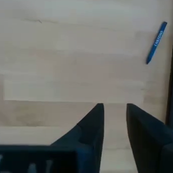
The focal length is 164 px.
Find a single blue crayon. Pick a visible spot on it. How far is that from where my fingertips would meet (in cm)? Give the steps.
Where the fingertips would meet: pixel (115, 109), depth ≈ 10.9 cm
Single blue crayon: pixel (156, 42), depth ≈ 32.6 cm
Ahead = object depth − fingertip depth = 32.6 − 10.9 = 21.7 cm
Right of the fingertips ≈ 10.3 cm
Down from the fingertips ≈ -9.8 cm
Distance = √(ahead² + right² + down²) = √(21.7² + 10.3² + (-9.8)²) = 25.9 cm
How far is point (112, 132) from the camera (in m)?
0.329
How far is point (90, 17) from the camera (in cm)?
30.6
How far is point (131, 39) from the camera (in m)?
0.320
